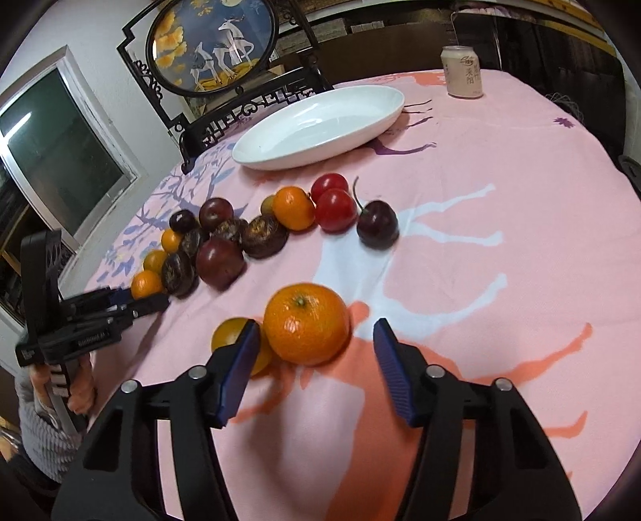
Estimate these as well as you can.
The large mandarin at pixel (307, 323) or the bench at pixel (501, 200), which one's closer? the large mandarin
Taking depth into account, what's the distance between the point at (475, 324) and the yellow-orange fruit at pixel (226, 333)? 135 mm
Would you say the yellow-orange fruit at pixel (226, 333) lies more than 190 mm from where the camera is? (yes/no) no
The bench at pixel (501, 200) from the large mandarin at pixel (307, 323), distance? 165 mm
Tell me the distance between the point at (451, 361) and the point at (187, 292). 222 mm
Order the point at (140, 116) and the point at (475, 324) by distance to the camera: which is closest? the point at (475, 324)
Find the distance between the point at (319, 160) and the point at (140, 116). 1438 mm
